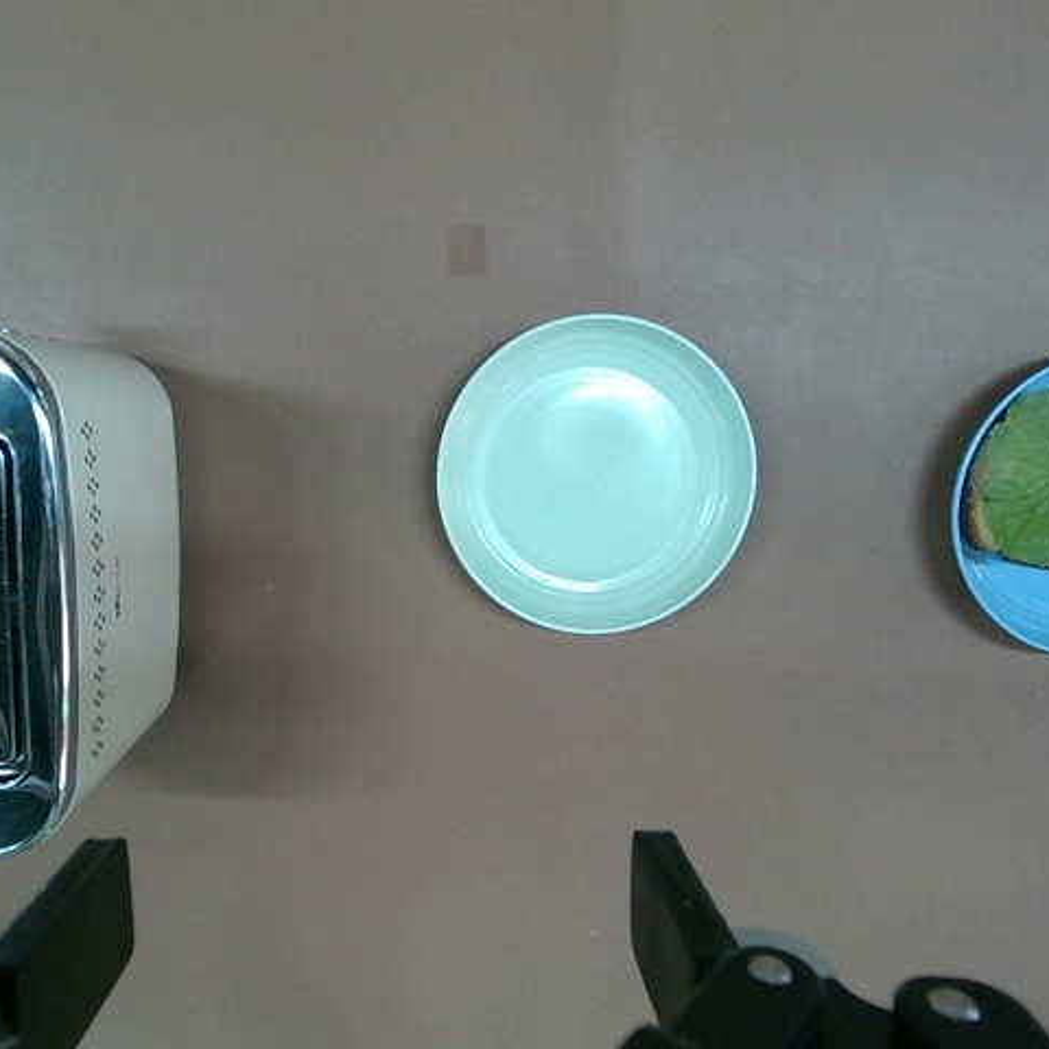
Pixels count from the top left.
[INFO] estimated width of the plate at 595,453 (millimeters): 199
